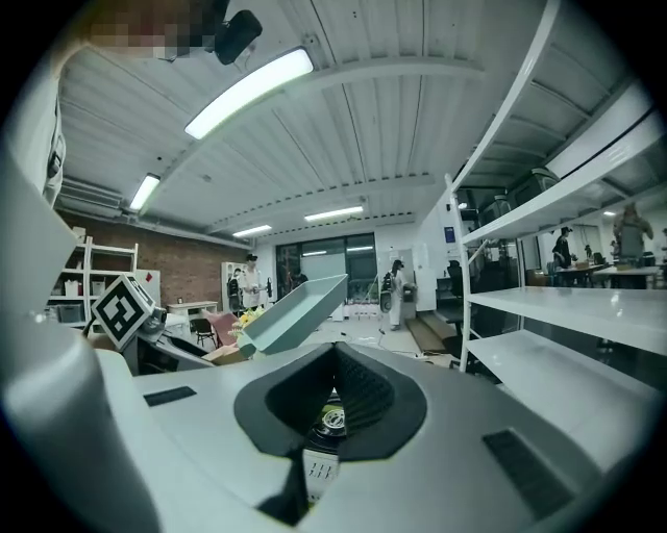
Is the point at (x=204, y=193) nearer to the point the photo was taken from than the pan at (x=296, y=309)?
No.
Camera distance of the point at (x=373, y=333)? Answer in m. A rough figure will do. Number only.
3.1
What is the depth value of the point at (x=447, y=153)? Answer in m. A rough figure will do. Number only.
1.7
Estimate how far from the lens the point at (x=279, y=163) is. Answer in m. A rough figure will do. Number only.
2.0
How far into the scene is the point at (x=404, y=232), counting from the camera? Answer in m. A rough figure will do. Number only.
4.1
